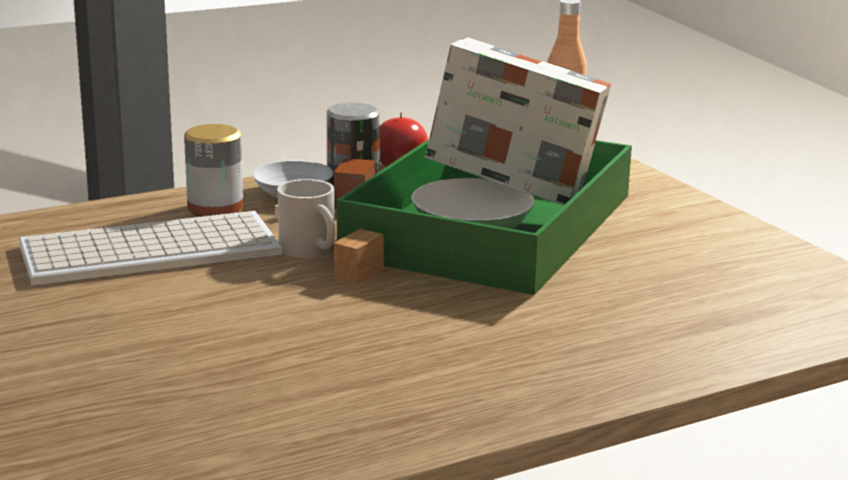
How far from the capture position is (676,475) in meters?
2.706

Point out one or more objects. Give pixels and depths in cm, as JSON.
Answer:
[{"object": "bowl", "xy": [474, 201], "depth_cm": 186.1}, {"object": "mug", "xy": [306, 218], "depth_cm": 170.5}]

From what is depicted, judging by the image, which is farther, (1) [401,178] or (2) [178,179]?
(2) [178,179]

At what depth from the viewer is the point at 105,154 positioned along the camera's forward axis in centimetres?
335.3

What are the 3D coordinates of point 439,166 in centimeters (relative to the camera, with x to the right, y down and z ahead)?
(2.2, -10.4, 197.3)

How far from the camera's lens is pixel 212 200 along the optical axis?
72.05 inches

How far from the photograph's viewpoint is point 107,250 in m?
1.690

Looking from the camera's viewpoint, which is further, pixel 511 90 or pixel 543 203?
pixel 543 203

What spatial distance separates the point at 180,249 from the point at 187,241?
0.020m

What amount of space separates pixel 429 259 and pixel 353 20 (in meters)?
4.740

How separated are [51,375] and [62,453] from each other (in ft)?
0.528

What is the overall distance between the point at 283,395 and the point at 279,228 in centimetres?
38.3

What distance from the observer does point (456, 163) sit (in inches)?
72.47

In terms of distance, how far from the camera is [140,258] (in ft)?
5.487

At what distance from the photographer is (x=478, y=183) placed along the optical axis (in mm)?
1865

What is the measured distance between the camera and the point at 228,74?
539.4 centimetres

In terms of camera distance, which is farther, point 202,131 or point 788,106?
point 788,106

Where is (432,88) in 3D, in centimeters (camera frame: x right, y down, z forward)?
(3.2, -57.0, 526.1)
